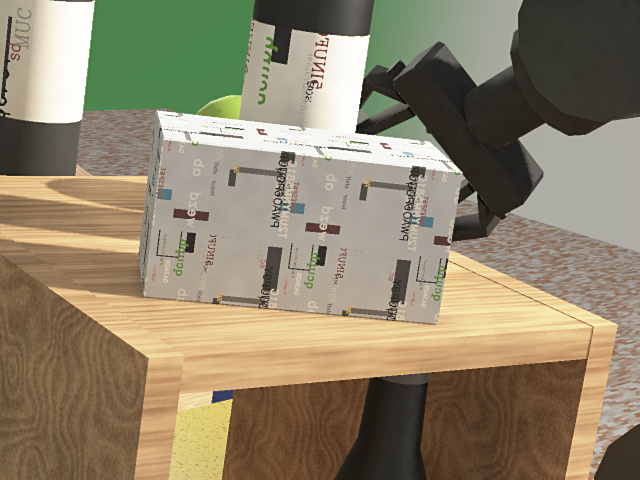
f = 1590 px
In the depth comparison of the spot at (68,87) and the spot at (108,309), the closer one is the spot at (108,309).
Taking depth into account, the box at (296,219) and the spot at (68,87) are 321 millimetres apart.
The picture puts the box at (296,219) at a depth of 703 millimetres.
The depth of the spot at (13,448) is 728 millimetres.
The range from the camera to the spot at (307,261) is 708 millimetres.
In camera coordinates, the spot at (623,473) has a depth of 1014 millimetres.
